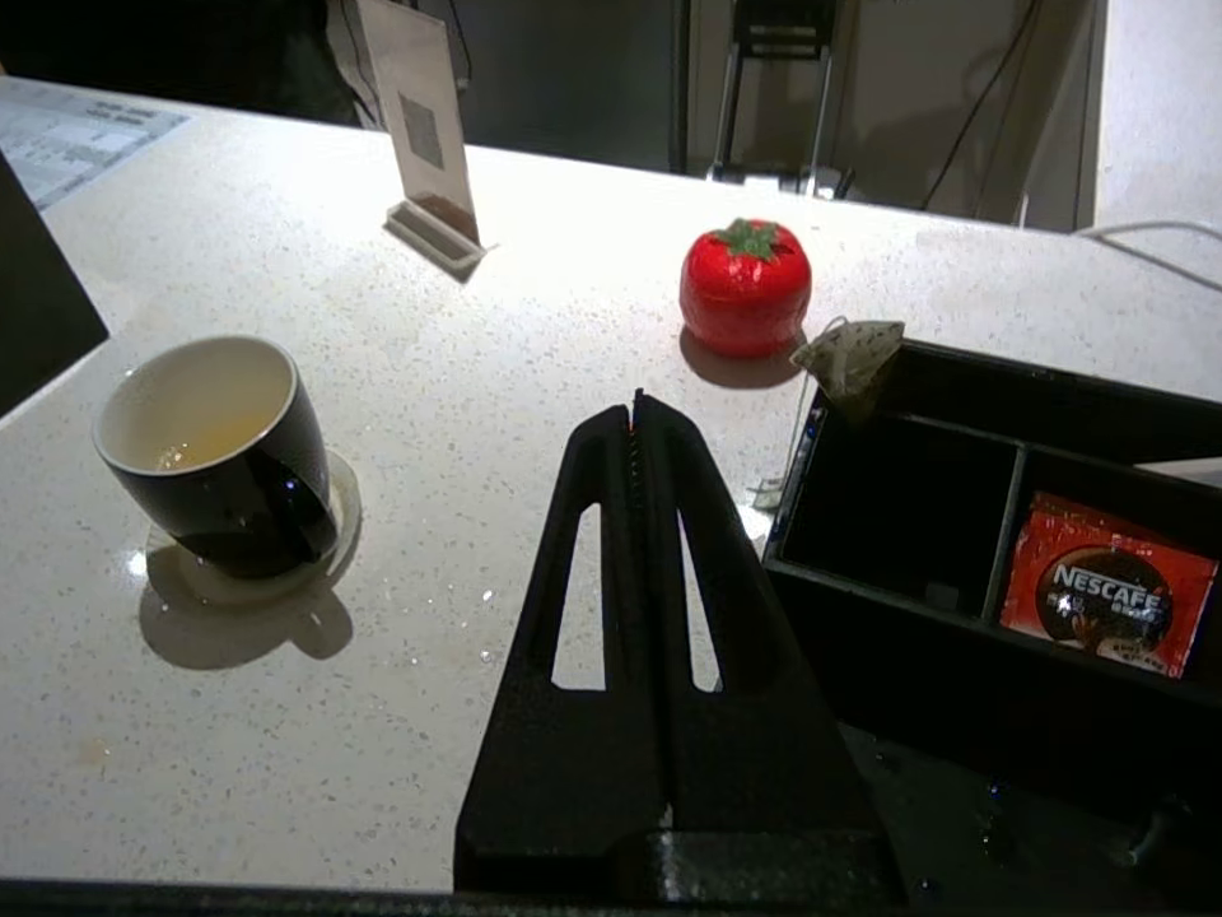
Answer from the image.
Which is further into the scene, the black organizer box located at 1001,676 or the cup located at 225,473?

the cup

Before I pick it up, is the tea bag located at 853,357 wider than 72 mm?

no

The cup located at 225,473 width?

83 mm

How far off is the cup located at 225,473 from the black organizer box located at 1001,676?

306 mm

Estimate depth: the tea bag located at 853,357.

319 mm

